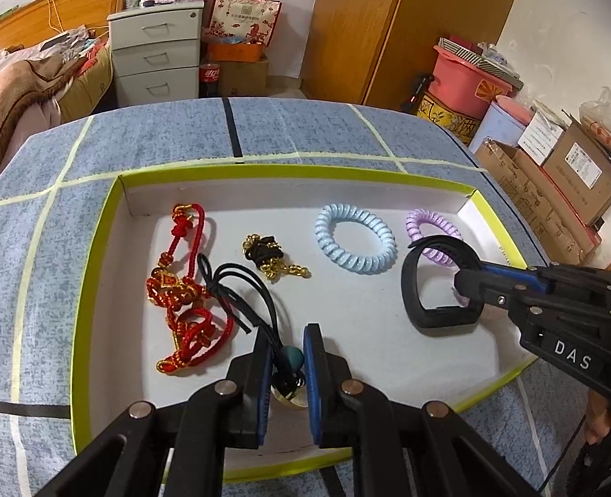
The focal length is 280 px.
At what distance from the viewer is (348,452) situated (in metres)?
0.081

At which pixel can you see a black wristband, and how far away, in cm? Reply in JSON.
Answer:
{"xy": [432, 293], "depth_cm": 16.9}

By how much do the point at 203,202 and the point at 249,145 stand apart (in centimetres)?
8.5

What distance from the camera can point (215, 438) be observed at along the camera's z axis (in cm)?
5.2

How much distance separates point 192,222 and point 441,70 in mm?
1085

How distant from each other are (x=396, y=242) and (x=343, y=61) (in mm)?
1149

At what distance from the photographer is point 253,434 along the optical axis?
0.058 m

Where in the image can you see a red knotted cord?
[182,284]

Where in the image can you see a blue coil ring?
(355, 239)

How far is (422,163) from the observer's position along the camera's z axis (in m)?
0.277

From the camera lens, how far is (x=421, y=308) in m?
0.139

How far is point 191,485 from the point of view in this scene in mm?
37

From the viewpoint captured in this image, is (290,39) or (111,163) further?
(290,39)

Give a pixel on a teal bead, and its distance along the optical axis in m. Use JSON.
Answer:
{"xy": [294, 357], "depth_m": 0.107}

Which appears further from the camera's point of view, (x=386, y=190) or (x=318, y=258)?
(x=386, y=190)

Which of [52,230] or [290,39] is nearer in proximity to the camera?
[52,230]

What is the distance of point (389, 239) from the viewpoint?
7.00 inches

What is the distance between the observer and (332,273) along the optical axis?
0.160 m

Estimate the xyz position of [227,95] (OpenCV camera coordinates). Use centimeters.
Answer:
(-41.1, -84.6, 132.8)

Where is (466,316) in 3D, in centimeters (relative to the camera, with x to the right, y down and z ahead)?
(9.4, 3.8, 13.9)

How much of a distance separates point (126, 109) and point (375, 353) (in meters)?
0.326

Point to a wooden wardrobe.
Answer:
(419, 16)
